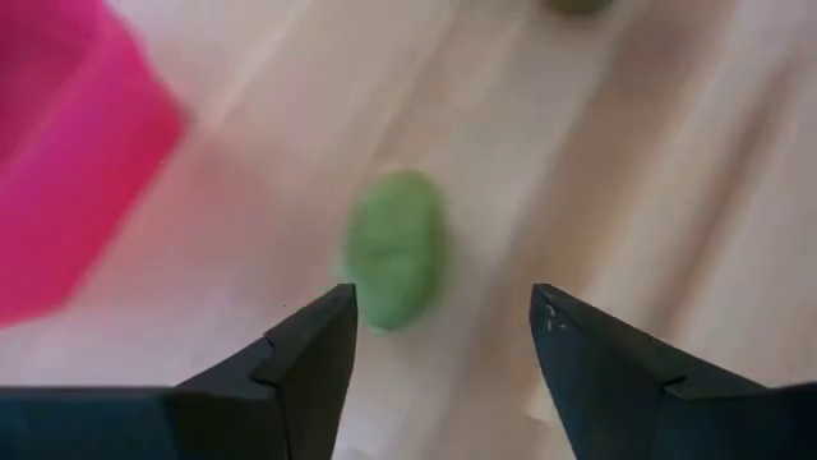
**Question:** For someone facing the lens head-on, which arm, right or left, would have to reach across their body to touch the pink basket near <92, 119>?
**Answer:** left

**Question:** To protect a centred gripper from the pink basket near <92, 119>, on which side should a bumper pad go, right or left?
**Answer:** left

